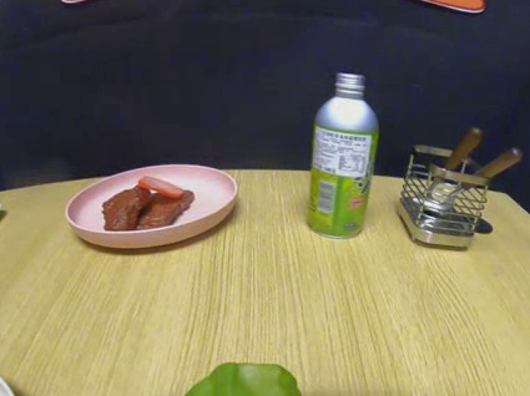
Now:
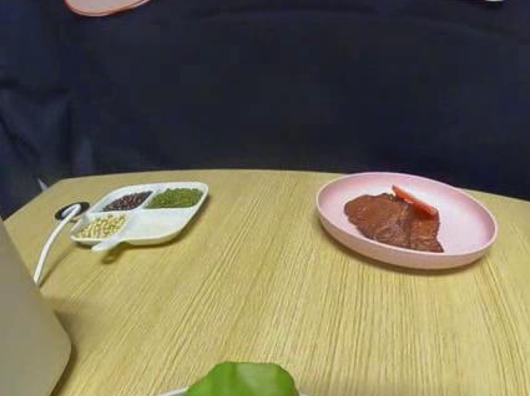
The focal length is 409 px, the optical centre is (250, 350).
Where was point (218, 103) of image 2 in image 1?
[30, 124]
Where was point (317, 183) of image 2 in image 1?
[86, 187]
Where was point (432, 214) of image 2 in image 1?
[176, 197]
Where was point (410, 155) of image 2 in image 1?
[204, 144]
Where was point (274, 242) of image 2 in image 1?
[34, 244]
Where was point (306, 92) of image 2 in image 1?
[99, 103]
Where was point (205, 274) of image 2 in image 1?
out of view
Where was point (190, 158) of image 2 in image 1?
[13, 177]
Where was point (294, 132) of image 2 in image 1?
[93, 141]
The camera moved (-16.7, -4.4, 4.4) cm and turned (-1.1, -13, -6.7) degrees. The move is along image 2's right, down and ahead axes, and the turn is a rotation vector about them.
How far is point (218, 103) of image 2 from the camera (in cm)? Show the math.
Same point in image 1: (30, 124)
Lens distortion: too large to triangulate
Estimated depth ≈ 61.4 cm
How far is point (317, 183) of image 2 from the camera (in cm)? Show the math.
Same point in image 1: (86, 187)
Lens distortion: too large to triangulate
Estimated depth ≈ 54.3 cm
